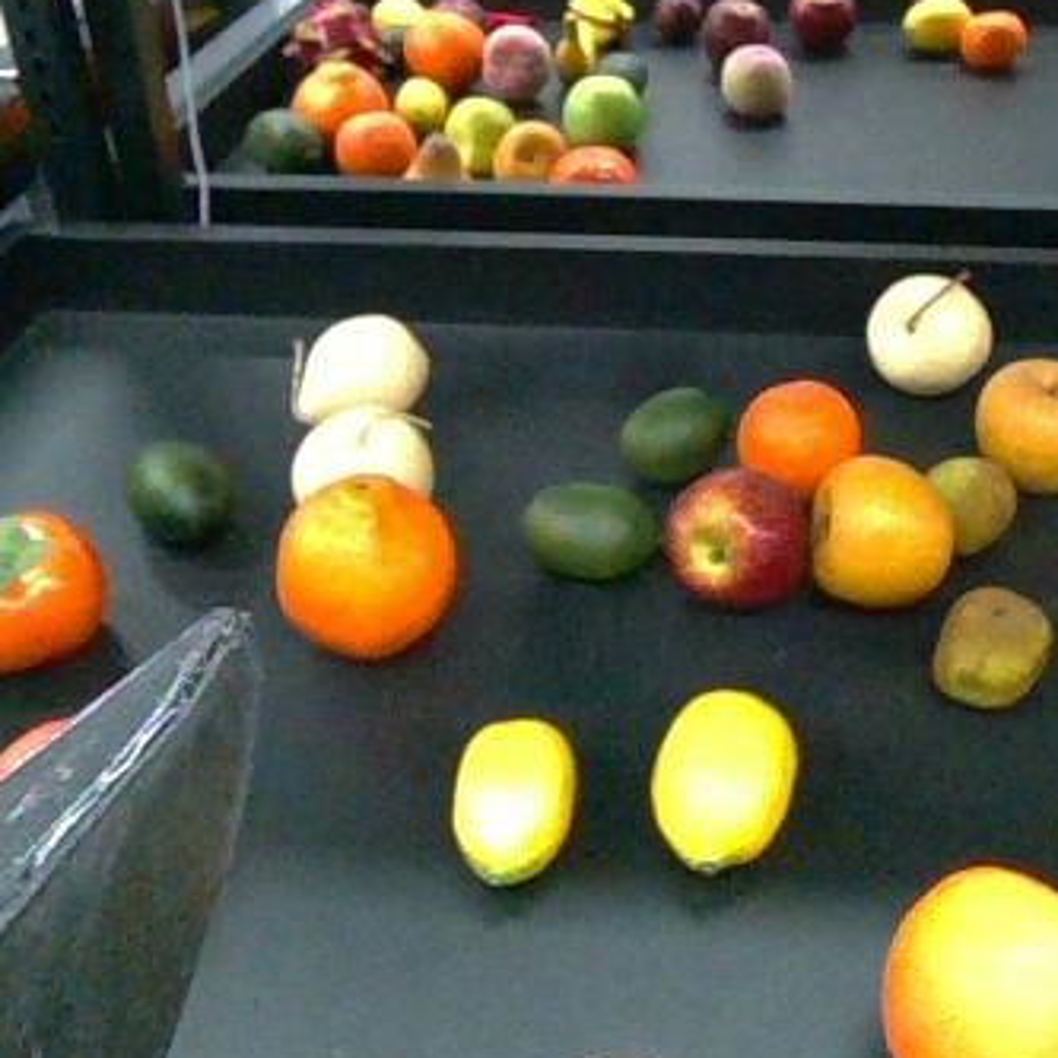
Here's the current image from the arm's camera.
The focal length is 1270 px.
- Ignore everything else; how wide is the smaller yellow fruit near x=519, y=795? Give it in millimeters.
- Roughly 57 mm
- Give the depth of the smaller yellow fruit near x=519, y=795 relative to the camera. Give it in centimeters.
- Roughly 57.3 cm
